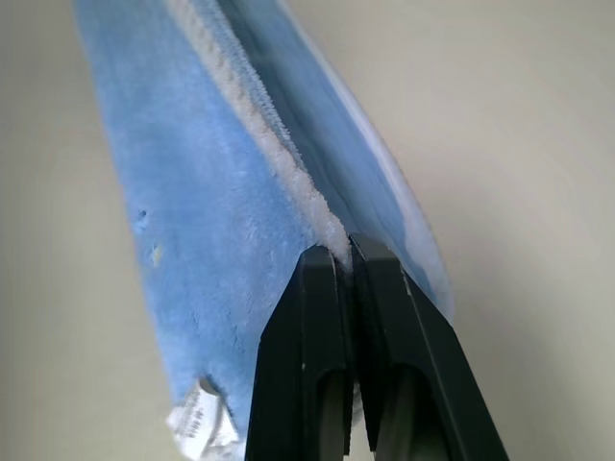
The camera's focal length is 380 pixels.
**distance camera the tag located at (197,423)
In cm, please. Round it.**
Around 12 cm.

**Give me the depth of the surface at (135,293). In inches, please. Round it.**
Looks like 6 in.

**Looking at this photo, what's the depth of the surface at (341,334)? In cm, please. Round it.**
6 cm, roughly.

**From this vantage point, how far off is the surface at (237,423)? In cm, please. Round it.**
About 12 cm from the camera.

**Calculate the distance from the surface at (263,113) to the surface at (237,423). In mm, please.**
I get 96 mm.

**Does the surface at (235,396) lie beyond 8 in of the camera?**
No.

